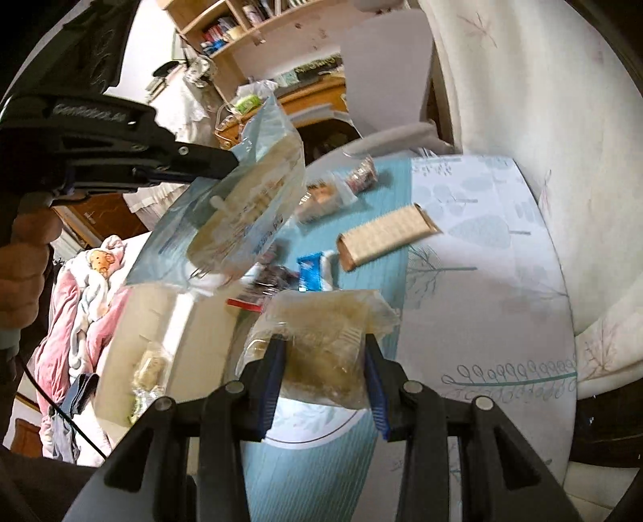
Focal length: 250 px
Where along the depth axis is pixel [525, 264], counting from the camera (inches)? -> About 8.5 in
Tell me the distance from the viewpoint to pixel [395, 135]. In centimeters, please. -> About 43.7 cm
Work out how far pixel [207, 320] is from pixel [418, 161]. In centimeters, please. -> About 42.4 cm
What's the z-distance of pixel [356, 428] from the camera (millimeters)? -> About 201 mm
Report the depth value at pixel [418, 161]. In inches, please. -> About 15.2 in
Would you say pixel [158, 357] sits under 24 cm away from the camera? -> Nope
